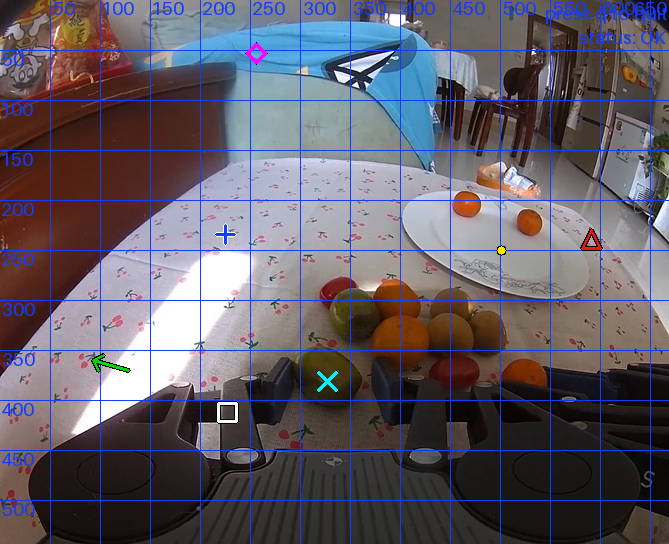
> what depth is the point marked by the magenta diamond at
14.1 in
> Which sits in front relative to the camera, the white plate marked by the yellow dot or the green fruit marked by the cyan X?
the green fruit
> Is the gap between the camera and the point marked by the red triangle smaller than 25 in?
yes
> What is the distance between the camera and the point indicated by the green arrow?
6.3 in
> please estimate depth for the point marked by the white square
3.1 in
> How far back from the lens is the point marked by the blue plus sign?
11.1 in
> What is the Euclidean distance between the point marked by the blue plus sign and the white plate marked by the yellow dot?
10.6 in
